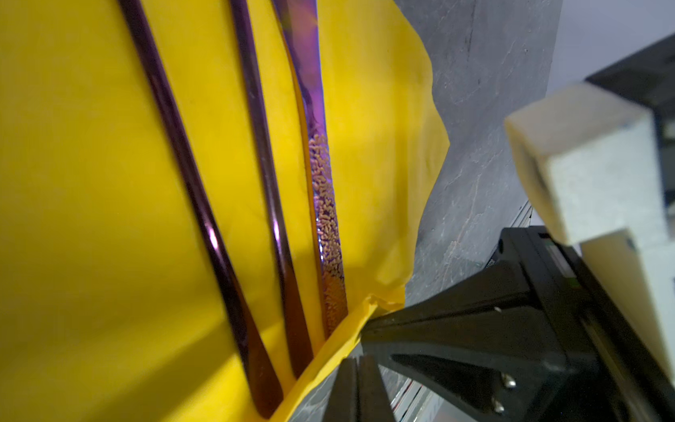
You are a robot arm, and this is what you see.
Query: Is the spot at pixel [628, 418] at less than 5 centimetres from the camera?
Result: No.
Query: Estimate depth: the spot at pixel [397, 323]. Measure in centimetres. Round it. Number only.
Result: 12
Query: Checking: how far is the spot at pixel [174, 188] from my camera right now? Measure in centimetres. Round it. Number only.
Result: 7
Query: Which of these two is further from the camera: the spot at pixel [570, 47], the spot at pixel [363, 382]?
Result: spot at pixel [570, 47]
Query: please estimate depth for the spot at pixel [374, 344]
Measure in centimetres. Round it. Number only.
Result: 12
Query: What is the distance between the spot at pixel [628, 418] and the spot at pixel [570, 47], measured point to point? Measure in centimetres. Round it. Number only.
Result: 55
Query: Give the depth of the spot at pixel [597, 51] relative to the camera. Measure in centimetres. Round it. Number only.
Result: 41
